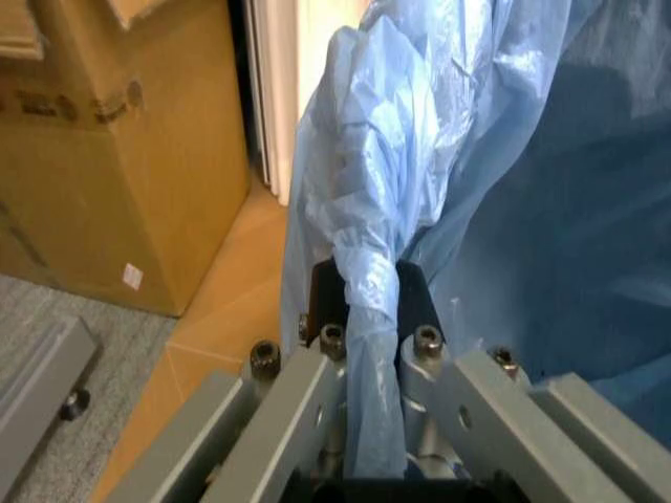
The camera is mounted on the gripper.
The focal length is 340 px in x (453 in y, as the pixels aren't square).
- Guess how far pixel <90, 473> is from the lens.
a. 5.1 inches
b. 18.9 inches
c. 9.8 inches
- b
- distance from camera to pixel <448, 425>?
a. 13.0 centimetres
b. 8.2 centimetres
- b
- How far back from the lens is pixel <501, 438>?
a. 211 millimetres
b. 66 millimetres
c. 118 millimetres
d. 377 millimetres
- b
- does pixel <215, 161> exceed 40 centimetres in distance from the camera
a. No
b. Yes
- b
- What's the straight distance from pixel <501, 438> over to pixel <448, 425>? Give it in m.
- 0.017 metres
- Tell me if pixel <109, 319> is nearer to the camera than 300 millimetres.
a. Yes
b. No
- b
